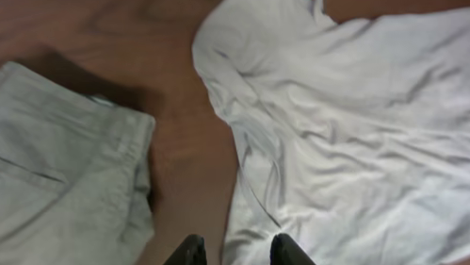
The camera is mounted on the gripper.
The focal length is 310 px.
Input: How far does the TCP still need to travel forward to reach the level of the cloth at (44, 223)? Use centimetres. Return JSON.
Output: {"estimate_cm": 18.1}
Input: Is the cloth at (44, 223) further left than the gripper is? Return JSON.
Output: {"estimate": true}
